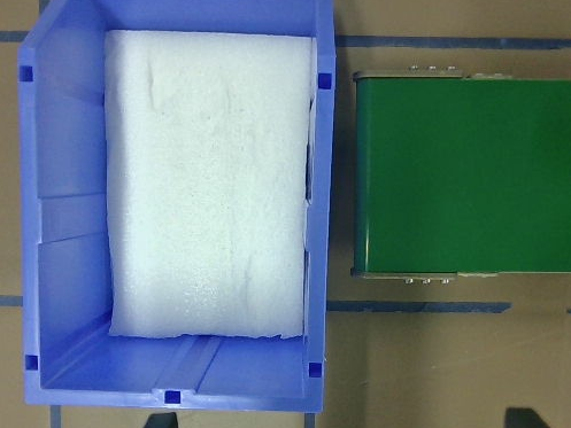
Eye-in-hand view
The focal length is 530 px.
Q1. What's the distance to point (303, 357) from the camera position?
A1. That's 39.3 centimetres.

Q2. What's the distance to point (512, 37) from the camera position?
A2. That's 46.8 centimetres.

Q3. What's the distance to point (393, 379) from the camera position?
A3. That's 48.7 centimetres.

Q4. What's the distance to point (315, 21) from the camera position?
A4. That's 37.3 centimetres.

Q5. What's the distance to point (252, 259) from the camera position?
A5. That's 44.9 centimetres.

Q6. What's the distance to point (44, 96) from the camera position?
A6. That's 35.5 centimetres.

